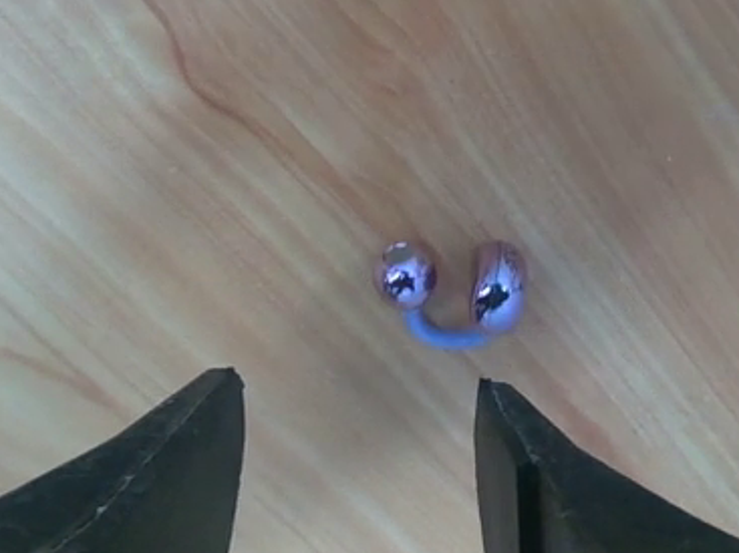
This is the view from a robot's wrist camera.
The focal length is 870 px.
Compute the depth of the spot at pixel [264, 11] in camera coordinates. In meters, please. Around 0.155 meters.
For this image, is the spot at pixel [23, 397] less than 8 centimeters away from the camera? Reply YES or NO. NO
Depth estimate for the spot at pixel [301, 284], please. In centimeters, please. About 17.5 centimeters from the camera.
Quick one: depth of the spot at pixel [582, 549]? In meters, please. It's about 0.072 meters away.
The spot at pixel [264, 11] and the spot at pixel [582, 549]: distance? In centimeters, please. ~11.5 centimeters
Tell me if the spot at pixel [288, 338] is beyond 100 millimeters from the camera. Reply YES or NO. YES
